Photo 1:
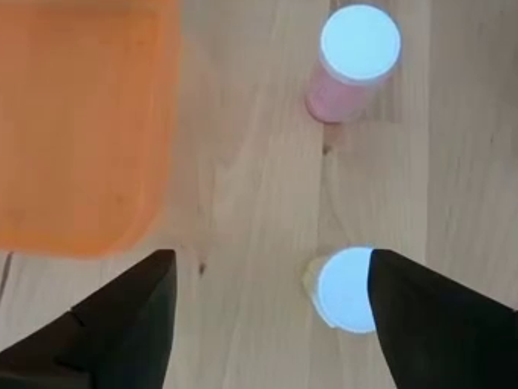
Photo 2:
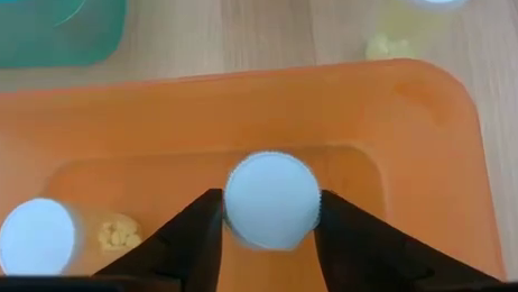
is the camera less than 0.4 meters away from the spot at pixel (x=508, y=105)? Yes.
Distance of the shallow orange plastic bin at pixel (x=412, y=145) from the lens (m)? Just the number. 0.150
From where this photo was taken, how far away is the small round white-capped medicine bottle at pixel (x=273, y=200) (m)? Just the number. 0.099
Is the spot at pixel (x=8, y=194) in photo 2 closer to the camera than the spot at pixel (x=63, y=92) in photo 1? Yes.
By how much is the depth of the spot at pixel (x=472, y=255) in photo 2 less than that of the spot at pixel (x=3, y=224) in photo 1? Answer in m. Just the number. 0.118
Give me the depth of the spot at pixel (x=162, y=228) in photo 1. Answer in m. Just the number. 0.219
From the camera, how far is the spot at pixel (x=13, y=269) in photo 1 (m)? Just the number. 0.214
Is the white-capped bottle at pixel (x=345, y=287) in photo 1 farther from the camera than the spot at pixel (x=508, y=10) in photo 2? No.
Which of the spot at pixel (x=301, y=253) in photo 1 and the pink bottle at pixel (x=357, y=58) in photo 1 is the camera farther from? spot at pixel (x=301, y=253) in photo 1
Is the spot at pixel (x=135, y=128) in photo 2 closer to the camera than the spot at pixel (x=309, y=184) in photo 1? Yes.
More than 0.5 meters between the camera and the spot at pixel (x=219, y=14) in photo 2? No.
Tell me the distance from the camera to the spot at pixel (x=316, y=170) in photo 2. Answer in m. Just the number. 0.170
